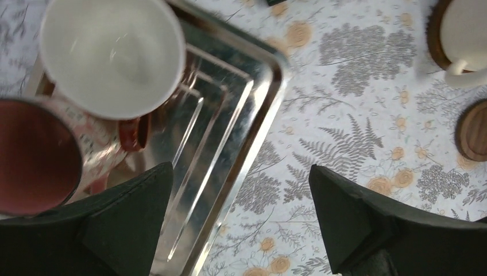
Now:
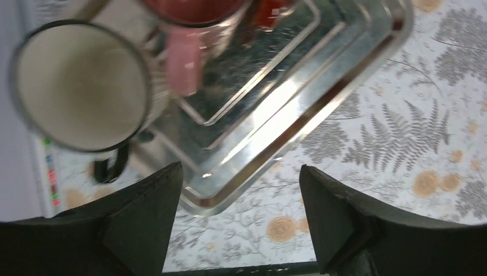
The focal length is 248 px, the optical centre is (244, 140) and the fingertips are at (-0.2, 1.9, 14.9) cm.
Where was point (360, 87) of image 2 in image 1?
[269, 134]
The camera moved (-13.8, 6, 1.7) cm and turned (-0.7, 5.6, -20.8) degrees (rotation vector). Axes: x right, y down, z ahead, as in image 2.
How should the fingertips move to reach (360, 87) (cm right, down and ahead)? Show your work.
Same point in image 1: (269, 134)
Lens distortion: small
Without the rotation = (269, 134) rotated by (0.7, -5.6, 20.8) degrees = (246, 136)
Parallax in x = 246 - 360 = -114 px
Pixels from centre = 246 - 244 = 2 px
Depth = (focal length * move right - pixels from centre * move ahead) / parallax = (248 * (-13.8) - 2 * 1.7) / (-114) = (-3422.4 - 3.4) / (-114) = -3425.8 / (-114) = 30.1 cm
Right of the camera = (x - centre x) * depth / focal length = (360 - 244) * 30.1 / 248 = 14.1 cm
Down from the camera = (y - centre y) * depth / focal length = (87 - 140) * 30.1 / 248 = -6.4 cm
From the fingertips = (right, down, depth) - fingertips = (14.1, -6.4, 30.1) - (-0.2, 1.9, 14.9) = (14.3, -8.3, 15.2) cm
Between the fingers? no
